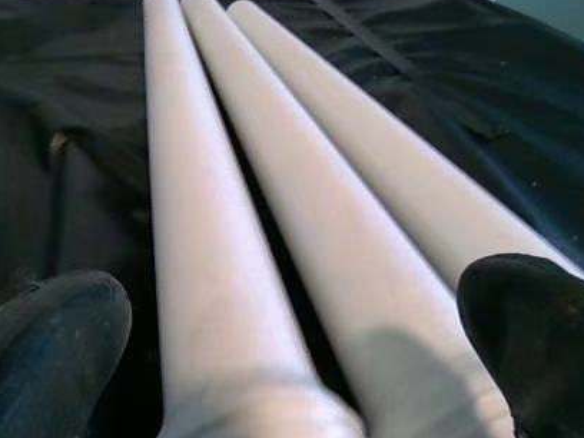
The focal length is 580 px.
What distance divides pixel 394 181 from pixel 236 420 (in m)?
0.114

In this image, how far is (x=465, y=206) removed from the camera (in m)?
0.188

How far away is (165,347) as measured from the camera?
0.103 m

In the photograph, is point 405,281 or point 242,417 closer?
point 242,417

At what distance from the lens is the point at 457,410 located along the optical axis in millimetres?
108

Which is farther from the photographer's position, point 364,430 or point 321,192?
point 321,192

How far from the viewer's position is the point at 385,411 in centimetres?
11.3

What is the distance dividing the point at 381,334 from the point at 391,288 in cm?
1.5

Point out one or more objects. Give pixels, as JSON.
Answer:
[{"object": "loose legs", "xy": [221, 176]}]

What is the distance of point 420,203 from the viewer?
0.592 feet

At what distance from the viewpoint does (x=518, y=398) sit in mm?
84

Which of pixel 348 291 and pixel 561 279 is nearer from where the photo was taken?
pixel 561 279

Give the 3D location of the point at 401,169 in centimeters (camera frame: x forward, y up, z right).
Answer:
(20.1, 1.7, 3.7)

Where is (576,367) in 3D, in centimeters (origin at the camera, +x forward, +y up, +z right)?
(7.3, -1.8, 3.5)

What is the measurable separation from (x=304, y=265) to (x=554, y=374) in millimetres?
83

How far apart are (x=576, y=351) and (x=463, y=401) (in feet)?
0.130

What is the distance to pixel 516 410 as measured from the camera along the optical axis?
8.3 centimetres

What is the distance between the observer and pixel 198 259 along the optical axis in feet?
0.482
